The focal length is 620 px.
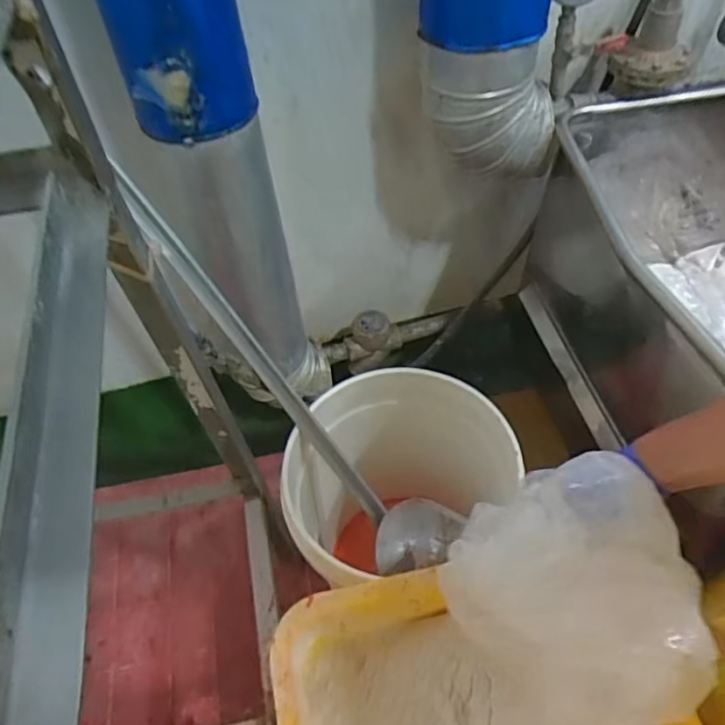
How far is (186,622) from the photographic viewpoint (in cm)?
102.1

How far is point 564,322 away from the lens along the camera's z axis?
1092 millimetres

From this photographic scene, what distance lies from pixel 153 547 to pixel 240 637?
10.64 inches

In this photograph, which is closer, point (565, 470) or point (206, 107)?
point (565, 470)

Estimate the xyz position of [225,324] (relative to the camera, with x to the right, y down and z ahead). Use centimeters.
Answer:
(-16.9, -4.7, 75.8)

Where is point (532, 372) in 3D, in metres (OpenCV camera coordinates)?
(0.392, 0.023, 1.418)

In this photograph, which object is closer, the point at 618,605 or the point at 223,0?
the point at 618,605

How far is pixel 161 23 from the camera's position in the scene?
693 millimetres

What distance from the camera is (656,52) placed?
2.938ft

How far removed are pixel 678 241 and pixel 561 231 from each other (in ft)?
1.051

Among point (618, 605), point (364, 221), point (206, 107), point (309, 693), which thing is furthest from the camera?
point (364, 221)

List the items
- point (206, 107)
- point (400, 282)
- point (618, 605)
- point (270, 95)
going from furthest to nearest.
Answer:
point (400, 282), point (270, 95), point (206, 107), point (618, 605)

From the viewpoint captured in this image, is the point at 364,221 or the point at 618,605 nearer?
the point at 618,605

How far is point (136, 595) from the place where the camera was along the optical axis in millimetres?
1063

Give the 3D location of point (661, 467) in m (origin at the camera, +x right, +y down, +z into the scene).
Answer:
(0.250, 0.087, 0.515)

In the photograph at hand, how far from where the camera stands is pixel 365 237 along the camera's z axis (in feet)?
4.109

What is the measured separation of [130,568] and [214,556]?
0.156 m

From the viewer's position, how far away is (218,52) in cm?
74.6

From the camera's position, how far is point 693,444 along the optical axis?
1.648ft

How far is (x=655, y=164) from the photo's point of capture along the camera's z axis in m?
1.415

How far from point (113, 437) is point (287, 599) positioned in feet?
1.760

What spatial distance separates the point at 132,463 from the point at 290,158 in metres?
0.704

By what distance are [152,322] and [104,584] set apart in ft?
2.223
